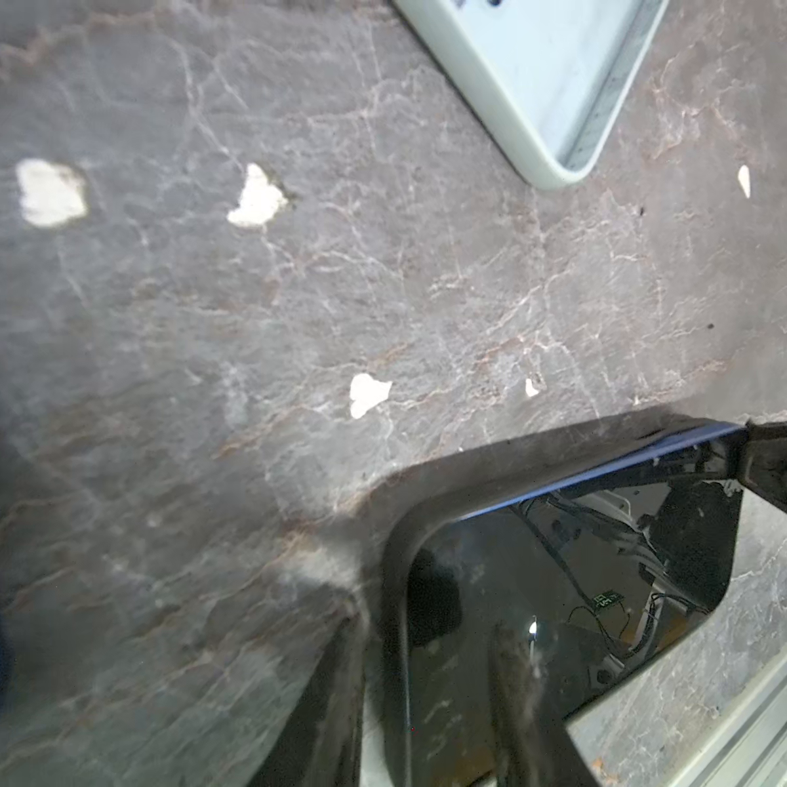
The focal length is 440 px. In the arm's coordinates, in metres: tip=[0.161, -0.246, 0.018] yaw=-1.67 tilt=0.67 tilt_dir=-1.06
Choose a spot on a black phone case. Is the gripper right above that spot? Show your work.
Black phone case: at (397, 566)
Going straight down, the gripper lands at: (419, 637)
Error right in the picture ≈ -0.003 m
Error up in the picture ≈ 0.015 m
Picture right, in the arm's axes = (cos(yaw), sin(yaw)) = (cos(-1.67), sin(-1.67)) = (-0.099, -0.995)
Picture up, in the arm's axes = (-sin(yaw), cos(yaw)) = (0.995, -0.099)
Move = error right × picture right + error up × picture up = -0.003 × (-0.099, -0.995) + 0.015 × (0.995, -0.099) = (0.015, 0.002) m
Goal = tip + move = (0.161, -0.246) + (0.015, 0.002) = (0.176, -0.244) m
Length of the move = √(0.015² + 0.002²) = 0.015 m
Lined up (within 0.02 m)? 0.015 < 0.02, so yes
